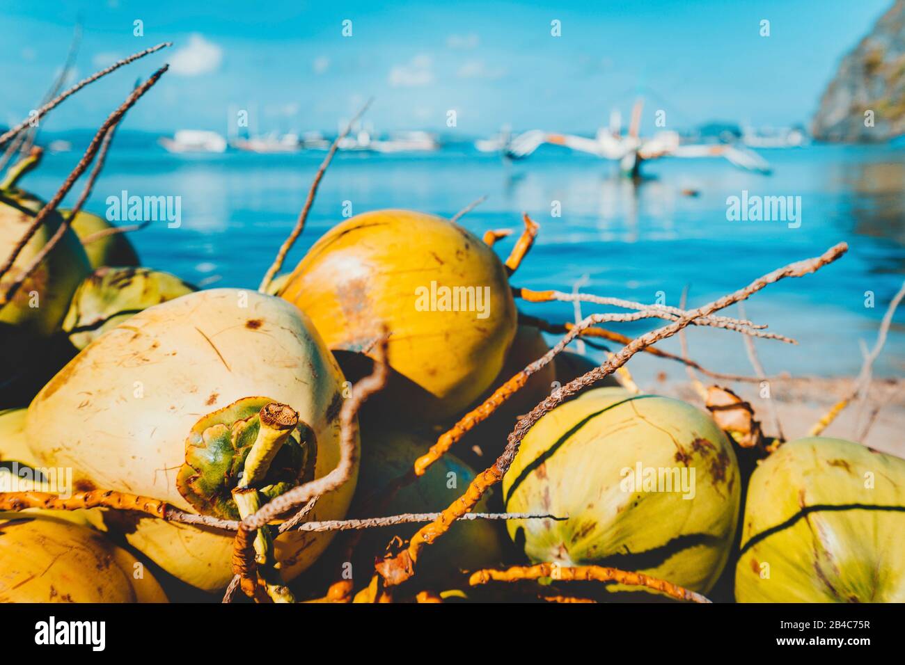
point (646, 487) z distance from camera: 79.2 cm
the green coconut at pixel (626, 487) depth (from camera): 79.3 cm
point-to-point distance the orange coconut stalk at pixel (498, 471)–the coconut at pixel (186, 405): 22.4 cm
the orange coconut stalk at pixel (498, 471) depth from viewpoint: 66.9 cm
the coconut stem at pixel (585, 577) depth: 72.6 cm
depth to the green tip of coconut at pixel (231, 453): 65.6 cm
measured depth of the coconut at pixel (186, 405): 69.2 cm
